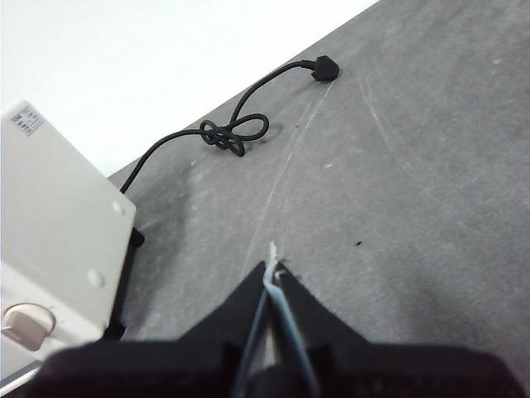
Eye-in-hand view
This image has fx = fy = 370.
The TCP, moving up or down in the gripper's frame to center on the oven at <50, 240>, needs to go 8 centimetres down.
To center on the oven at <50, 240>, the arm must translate left.
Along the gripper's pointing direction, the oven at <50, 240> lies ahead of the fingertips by 17 centimetres.
